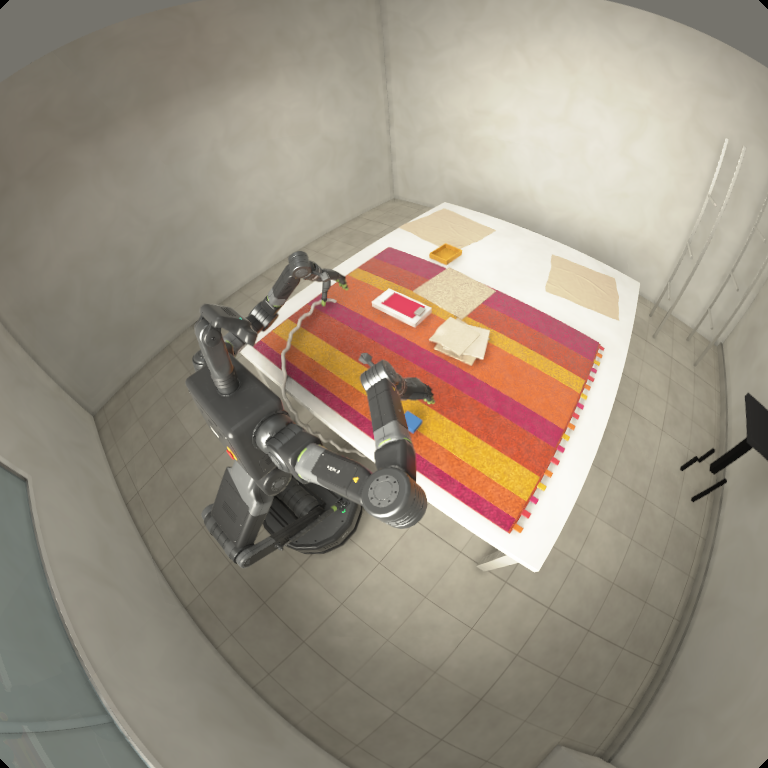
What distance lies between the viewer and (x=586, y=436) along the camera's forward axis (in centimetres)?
103.6

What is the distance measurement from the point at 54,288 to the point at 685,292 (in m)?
5.582

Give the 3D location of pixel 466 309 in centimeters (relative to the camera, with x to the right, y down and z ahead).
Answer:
(38.2, -34.5, 143.8)

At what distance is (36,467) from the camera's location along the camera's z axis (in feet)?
3.051

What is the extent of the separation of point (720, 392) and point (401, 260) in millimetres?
3132

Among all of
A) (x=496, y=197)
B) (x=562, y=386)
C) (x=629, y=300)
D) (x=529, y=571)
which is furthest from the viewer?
(x=496, y=197)

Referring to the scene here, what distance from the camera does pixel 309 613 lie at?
1.337 m

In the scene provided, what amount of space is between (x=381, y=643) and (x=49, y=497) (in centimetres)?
182.0

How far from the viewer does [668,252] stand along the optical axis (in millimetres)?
2089

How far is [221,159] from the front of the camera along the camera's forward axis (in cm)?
204.0

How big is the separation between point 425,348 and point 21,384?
2.561m

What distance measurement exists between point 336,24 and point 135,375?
13.186ft

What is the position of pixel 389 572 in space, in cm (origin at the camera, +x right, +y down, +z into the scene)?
(2.8, 96.2, 145.8)

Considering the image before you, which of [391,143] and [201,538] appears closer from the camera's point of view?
[201,538]

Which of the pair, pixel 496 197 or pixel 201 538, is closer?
pixel 201 538

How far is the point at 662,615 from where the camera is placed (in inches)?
40.72

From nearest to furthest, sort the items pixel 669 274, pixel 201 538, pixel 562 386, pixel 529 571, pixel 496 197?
pixel 562 386
pixel 529 571
pixel 201 538
pixel 669 274
pixel 496 197

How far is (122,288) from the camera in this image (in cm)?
195.8

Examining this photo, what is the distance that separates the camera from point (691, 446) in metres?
1.624

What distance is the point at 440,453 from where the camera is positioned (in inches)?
41.11

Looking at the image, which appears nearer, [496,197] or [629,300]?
[629,300]

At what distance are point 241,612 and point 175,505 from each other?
2.701 feet

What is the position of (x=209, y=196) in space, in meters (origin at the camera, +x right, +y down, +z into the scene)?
(-1.499, -1.611, 2.171)
